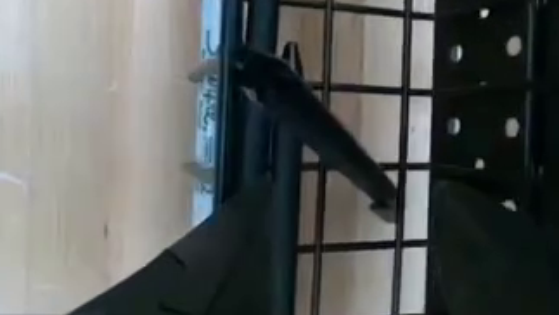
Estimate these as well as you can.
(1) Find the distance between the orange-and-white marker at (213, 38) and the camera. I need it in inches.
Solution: 6.4 inches.
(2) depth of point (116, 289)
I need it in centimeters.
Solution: Roughly 6.7 centimeters.
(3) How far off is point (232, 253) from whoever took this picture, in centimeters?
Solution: I'd say 7.5 centimeters.
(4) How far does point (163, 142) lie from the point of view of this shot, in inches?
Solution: Somewhere near 7.3 inches.
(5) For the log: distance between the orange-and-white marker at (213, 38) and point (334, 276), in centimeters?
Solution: Around 9.7 centimeters.
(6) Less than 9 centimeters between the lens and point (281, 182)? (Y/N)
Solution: N
